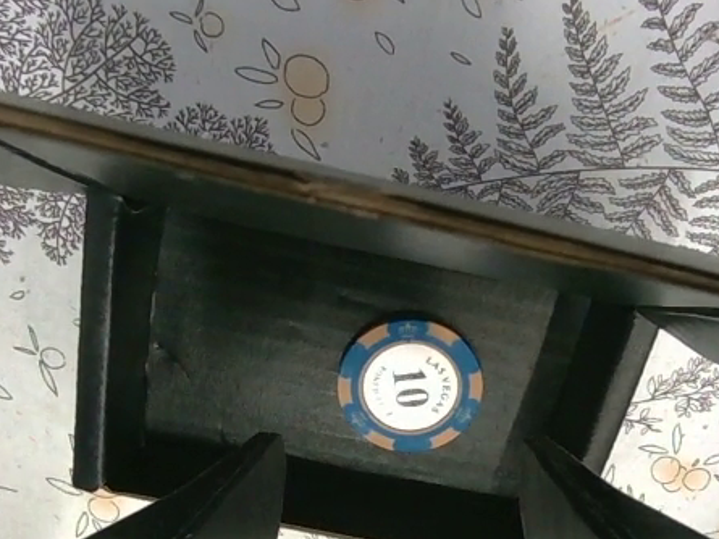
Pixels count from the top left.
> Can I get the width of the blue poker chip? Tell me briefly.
The span of the blue poker chip from edge to edge is 0.039 m.
